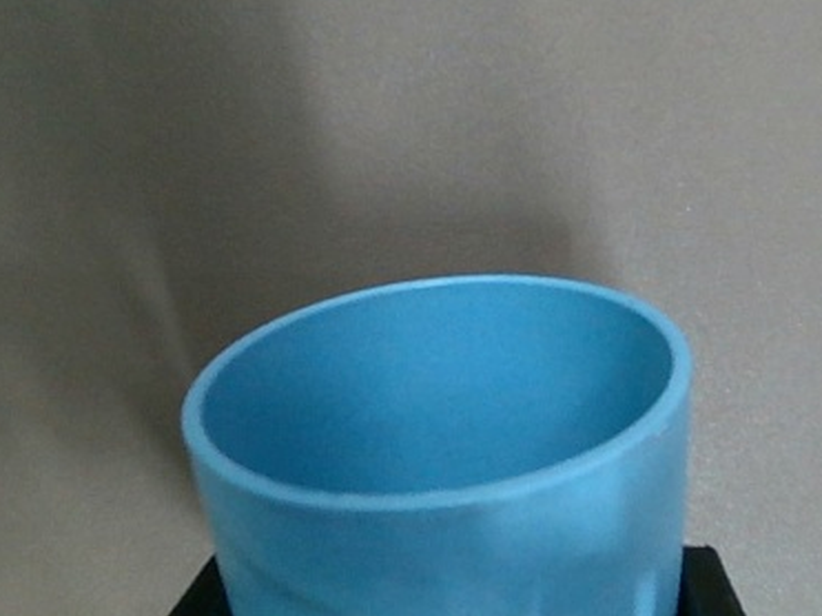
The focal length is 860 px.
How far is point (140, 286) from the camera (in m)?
0.166
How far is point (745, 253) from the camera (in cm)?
18.2
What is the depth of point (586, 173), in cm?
17.5
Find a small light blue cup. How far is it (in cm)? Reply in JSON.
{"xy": [442, 462], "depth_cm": 17.3}
